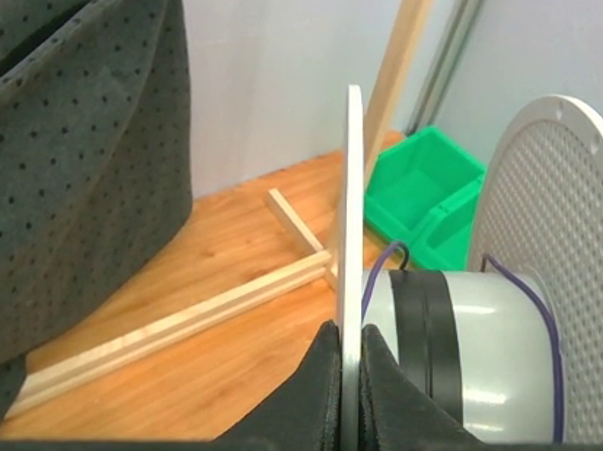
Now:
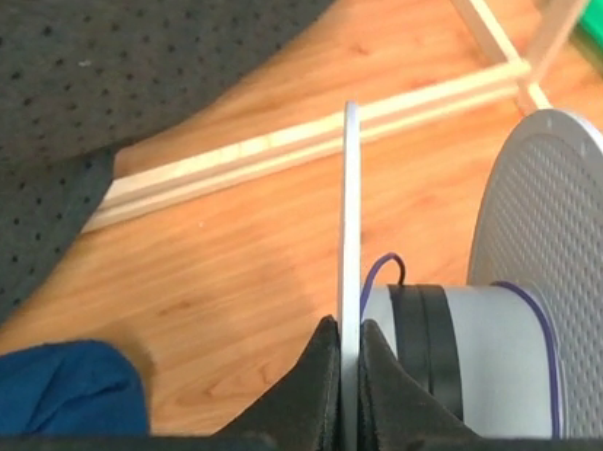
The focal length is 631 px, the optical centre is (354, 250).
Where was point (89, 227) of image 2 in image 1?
[10, 414]
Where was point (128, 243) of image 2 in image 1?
[42, 422]
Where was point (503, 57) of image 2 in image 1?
[311, 248]
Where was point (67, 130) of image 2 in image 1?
[9, 345]
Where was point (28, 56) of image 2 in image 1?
[1, 305]
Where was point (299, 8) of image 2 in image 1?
[159, 233]
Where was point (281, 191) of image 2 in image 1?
[157, 366]
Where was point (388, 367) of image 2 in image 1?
on the gripper
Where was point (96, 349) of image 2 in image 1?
out of view
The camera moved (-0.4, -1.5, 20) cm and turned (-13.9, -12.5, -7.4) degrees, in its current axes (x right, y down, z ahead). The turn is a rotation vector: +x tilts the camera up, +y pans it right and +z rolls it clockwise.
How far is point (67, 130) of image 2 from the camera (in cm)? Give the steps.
In image 1: (9, 345)
Lens distortion: small
Corrected for the turn = (9, 345) rotated by (13.9, 12.5, 7.4) degrees = (172, 156)
Parallax in x = 172 - 67 = 105 px
Pixels from centre = 172 - 354 = -182 px
Depth = (focal length * move right - pixels from centre * move ahead) / parallax = (631 * (-0.4) - (-182) * 20) / 105 = (-252.4 - (-3640)) / 105 = 3387.6 / 105 = 32.3 cm
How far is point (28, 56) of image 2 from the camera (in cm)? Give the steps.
In image 1: (1, 305)
Lens distortion: small
Corrected for the turn = (1, 305) rotated by (13.9, 12.5, 7.4) degrees = (166, 118)
Parallax in x = 166 - 28 = 138 px
Pixels from centre = 166 - 354 = -188 px
Depth = (focal length * move right - pixels from centre * move ahead) / parallax = (631 * (-0.4) - (-188) * 20) / 138 = (-252.4 - (-3760)) / 138 = 3507.6 / 138 = 25.4 cm
